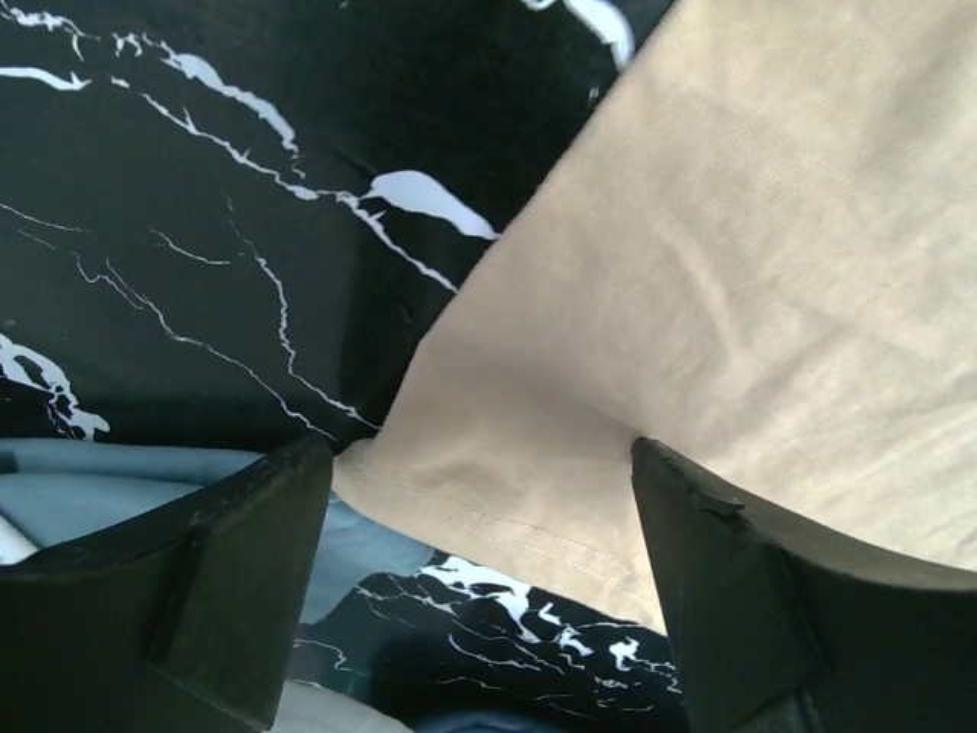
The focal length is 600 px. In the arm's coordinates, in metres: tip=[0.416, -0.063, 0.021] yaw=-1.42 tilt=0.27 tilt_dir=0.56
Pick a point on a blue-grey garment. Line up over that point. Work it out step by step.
Blue-grey garment: at (66, 489)
Going straight down, the gripper lands at: (485, 435)
Offset right in the image ≈ -0.113 m
Offset up in the image ≈ -0.019 m
Image right, in the arm's axes = (cos(yaw), sin(yaw)) = (cos(-1.42), sin(-1.42)) = (0.150, -0.989)
Image up, in the arm's axes = (-sin(yaw), cos(yaw)) = (0.989, 0.150)
Move = offset right × image right + offset up × image up = -0.113 × (0.150, -0.989) + (-0.019) × (0.989, 0.150) = (-0.036, 0.109) m
Goal = tip + move = (0.416, -0.063) + (-0.036, 0.109) = (0.380, 0.046) m
Length of the move = √((-0.036)² + 0.109²) = 0.115 m
Lined up to begin with (within 0.02 m)? 0.115 ≥ 0.02, so no
